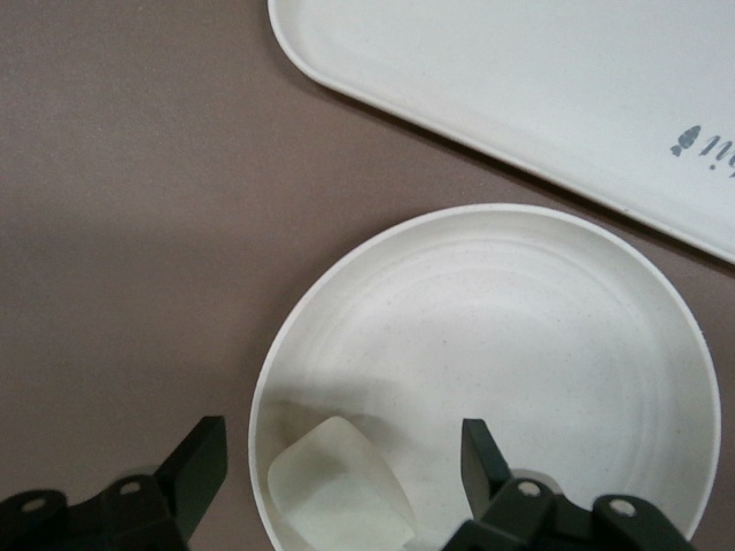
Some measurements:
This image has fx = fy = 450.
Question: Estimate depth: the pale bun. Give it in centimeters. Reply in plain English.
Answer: The estimated depth of the pale bun from the camera is 15.5 cm.

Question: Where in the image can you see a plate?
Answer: (517, 357)

